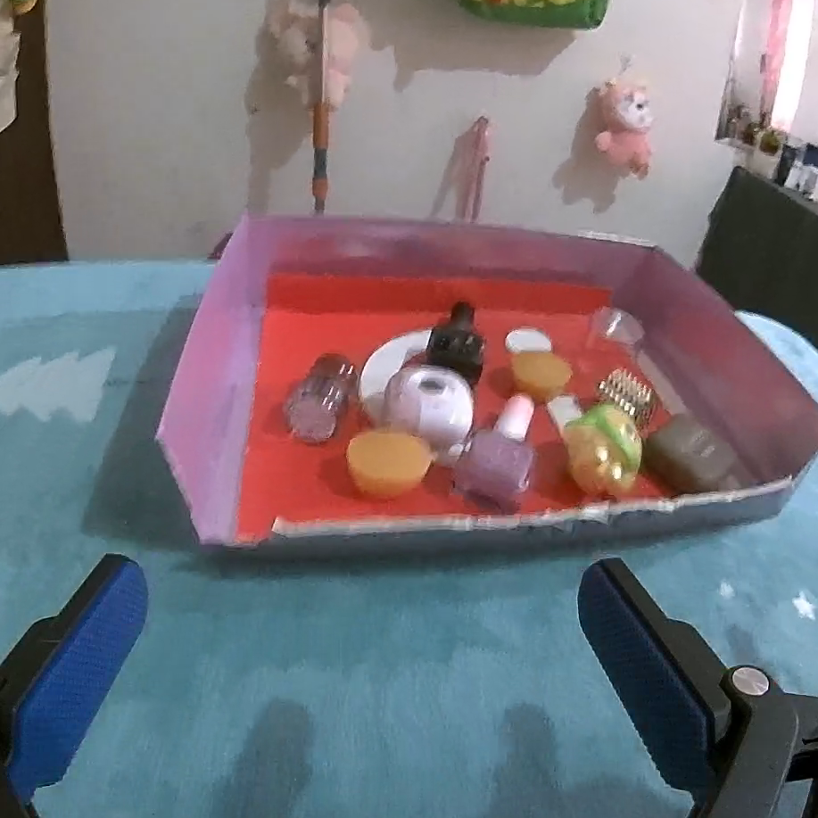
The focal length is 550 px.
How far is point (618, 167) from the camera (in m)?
1.217
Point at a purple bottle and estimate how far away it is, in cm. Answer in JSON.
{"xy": [499, 464], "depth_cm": 24.0}
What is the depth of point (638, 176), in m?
1.156
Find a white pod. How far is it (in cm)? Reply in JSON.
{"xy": [429, 406], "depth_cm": 26.3}
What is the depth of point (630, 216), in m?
1.304
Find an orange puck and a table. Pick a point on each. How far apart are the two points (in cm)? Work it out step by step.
Orange puck: pixel (387, 464), depth ≈ 23.8 cm
Table: pixel (365, 696), depth ≈ 17.5 cm
Difference across the image ≈ 7.7 cm
Depth difference = 23.8 − 17.5 = 6.3 cm
Total distance = √(difference across the image² + depth difference²) = √(7.7² + 6.3²) = 9.9 cm
